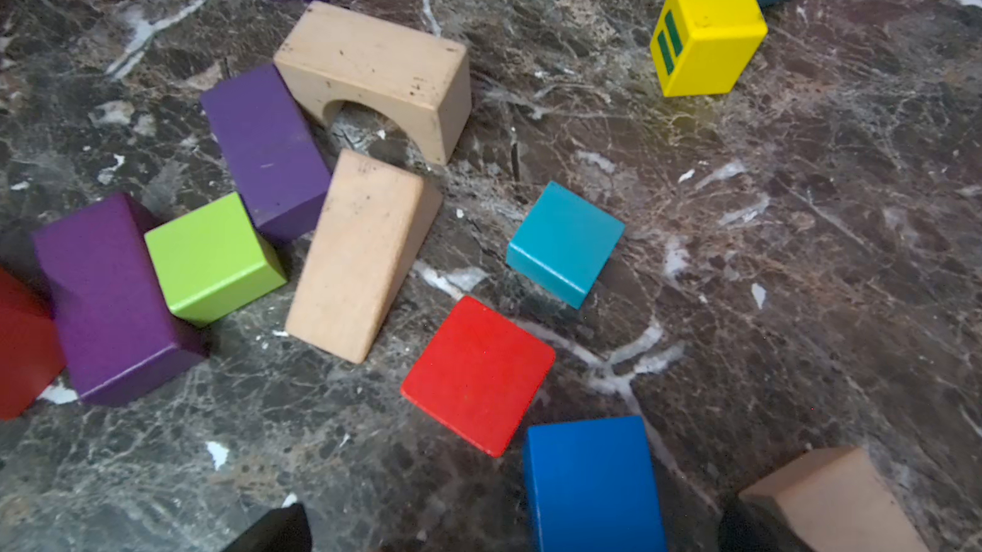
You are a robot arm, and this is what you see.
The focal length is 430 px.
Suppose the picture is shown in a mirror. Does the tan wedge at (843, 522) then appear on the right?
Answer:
no
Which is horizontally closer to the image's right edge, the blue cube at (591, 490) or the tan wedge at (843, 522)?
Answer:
the tan wedge
